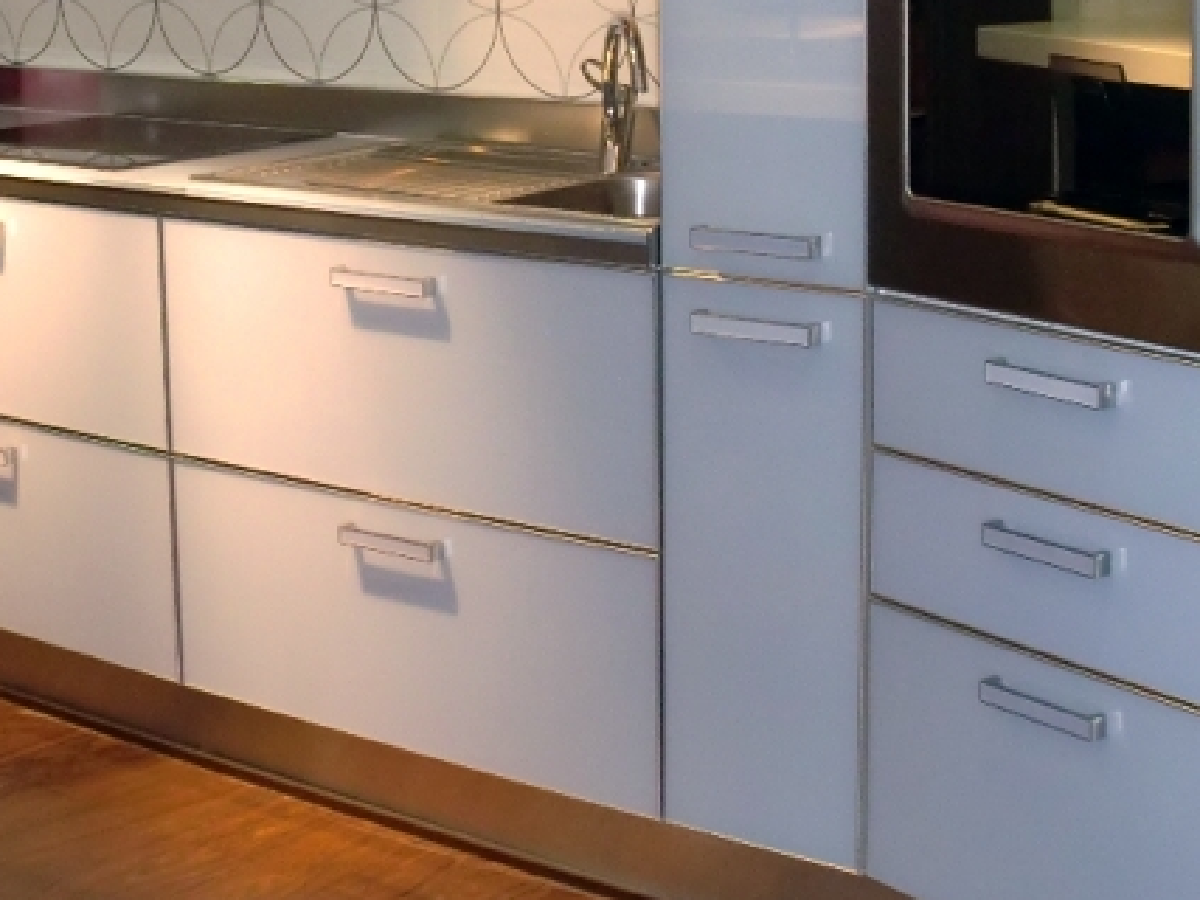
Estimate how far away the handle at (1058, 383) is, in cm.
265.5
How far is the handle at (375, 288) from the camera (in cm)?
339.6
